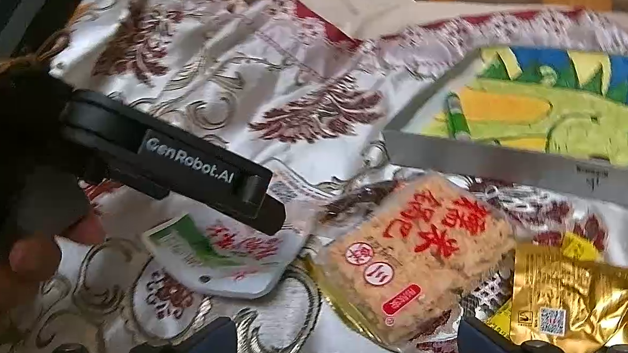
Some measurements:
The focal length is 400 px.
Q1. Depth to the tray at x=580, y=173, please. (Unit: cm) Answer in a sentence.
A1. From where the picture was taken, the tray at x=580, y=173 is about 24.7 cm away.

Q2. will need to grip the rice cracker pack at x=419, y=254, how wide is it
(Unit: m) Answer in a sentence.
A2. The physical width of the rice cracker pack at x=419, y=254 comes out to 0.105 m.

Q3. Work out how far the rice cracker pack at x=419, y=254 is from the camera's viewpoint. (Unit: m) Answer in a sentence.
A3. Seen from the camera, the rice cracker pack at x=419, y=254 lies at a depth of 0.218 m.

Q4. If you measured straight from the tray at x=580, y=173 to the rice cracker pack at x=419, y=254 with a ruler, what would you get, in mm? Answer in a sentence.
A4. Measured in 3D, the distance from the tray at x=580, y=173 to the rice cracker pack at x=419, y=254 is 137 mm.

